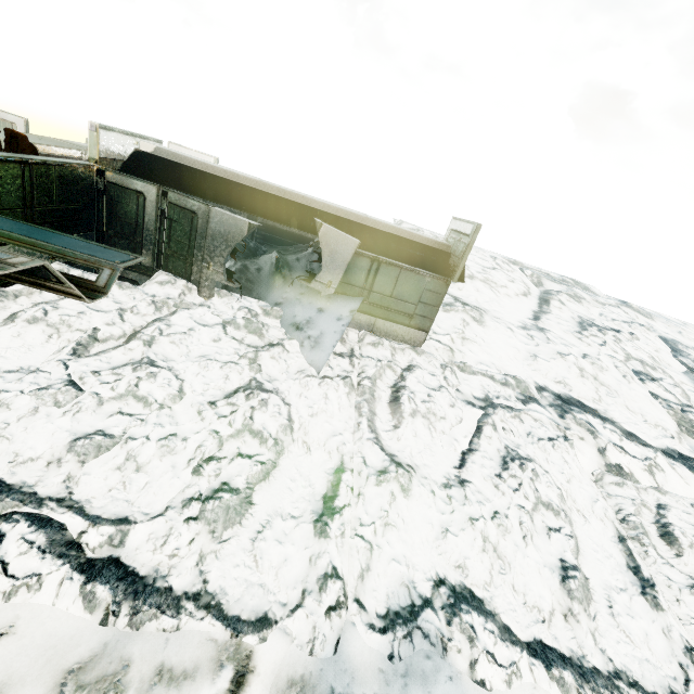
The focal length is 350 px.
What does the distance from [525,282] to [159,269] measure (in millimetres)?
21455

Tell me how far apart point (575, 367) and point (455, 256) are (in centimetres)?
748

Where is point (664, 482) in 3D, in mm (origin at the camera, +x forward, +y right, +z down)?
(9758, 8919, 3796)

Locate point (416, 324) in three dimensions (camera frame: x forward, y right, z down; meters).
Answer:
(11.50, 2.32, -0.74)

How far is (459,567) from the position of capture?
607cm

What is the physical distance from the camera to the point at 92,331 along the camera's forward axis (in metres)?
7.78

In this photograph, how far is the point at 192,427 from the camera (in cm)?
659

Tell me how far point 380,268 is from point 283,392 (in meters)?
5.07

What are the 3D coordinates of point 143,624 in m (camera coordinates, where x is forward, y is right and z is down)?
(4.21, -2.47, 3.36)

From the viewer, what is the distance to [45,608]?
410 centimetres

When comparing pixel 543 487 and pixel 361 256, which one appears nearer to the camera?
pixel 543 487

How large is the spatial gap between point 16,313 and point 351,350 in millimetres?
7847

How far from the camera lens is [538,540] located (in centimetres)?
690

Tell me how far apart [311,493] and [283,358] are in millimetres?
3704

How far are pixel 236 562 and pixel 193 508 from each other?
1052 mm

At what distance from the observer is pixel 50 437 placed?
567 centimetres

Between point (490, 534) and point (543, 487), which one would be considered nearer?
point (490, 534)

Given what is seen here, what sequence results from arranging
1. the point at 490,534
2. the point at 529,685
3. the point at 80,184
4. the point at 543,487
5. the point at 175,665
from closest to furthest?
the point at 175,665 < the point at 529,685 < the point at 490,534 < the point at 543,487 < the point at 80,184

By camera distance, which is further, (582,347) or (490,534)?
(582,347)

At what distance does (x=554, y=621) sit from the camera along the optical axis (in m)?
5.83

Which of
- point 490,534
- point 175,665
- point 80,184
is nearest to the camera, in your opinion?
point 175,665

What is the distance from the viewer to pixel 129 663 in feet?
12.7

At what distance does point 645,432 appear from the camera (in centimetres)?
1185
